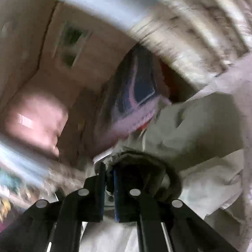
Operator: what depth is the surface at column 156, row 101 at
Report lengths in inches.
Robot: Approx. 48.8 inches.
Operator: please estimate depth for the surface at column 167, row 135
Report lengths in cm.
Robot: Approx. 30.4 centimetres.
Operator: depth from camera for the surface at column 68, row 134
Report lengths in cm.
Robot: Approx. 280.7 centimetres.
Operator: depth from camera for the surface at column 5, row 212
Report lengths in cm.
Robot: Approx. 137.9 centimetres.
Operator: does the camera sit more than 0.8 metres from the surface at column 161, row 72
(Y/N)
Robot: Y.
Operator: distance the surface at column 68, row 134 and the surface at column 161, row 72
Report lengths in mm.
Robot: Approx. 2274 millimetres.
